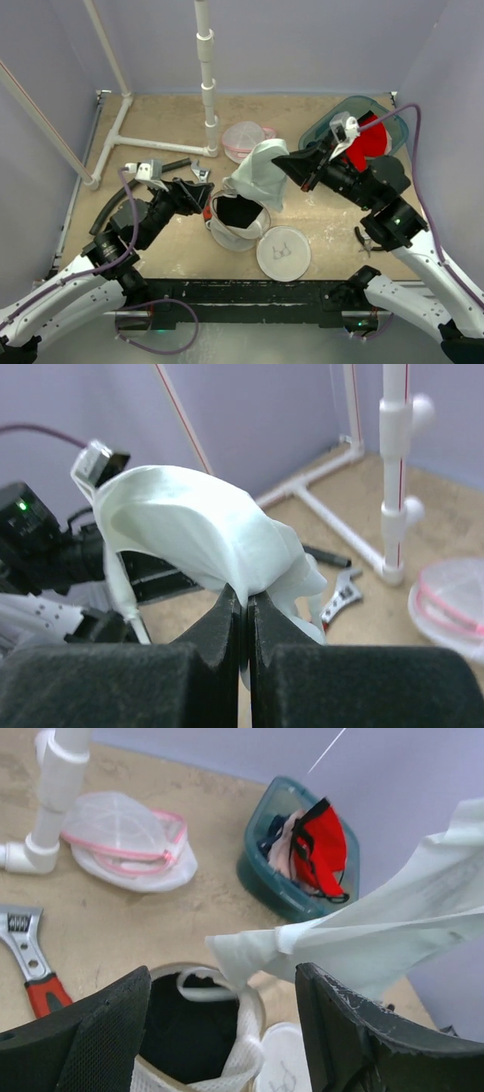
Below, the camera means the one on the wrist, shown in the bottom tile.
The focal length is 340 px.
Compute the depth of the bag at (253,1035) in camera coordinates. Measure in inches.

13.9

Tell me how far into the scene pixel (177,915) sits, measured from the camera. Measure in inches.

19.1

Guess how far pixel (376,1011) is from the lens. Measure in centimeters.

9.1

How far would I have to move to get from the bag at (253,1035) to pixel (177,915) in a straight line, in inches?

8.3

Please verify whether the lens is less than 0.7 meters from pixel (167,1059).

Yes.

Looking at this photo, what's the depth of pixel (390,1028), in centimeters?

7.9

